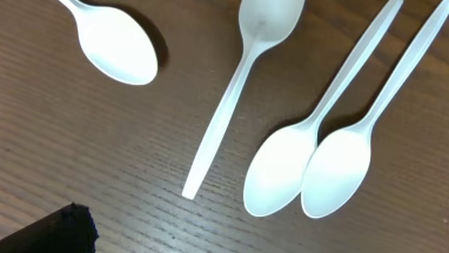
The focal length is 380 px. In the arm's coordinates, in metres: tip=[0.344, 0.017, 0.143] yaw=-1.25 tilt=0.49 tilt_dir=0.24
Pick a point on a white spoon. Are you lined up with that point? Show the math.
White spoon: at (340, 161)
Spot straight below the gripper: (256, 153)
Gap right in the image ≈ 0.052 m
Gap up in the image ≈ -0.005 m
Image right, in the arm's axes = (cos(yaw), sin(yaw)) = (cos(-1.25), sin(-1.25)) = (0.315, -0.949)
Image up, in the arm's axes = (-sin(yaw), cos(yaw)) = (0.949, 0.315)
Move = gap right × image right + gap up × image up = 0.052 × (0.315, -0.949) + (-0.005) × (0.949, 0.315) = (0.012, -0.051) m
Goal = tip + move = (0.344, 0.017) + (0.012, -0.051) = (0.356, -0.034) m
Distance to move = √(0.012² + (-0.051)²) = 0.052 m
Lined up (within 0.02 m)? 0.052 ≥ 0.02, so no
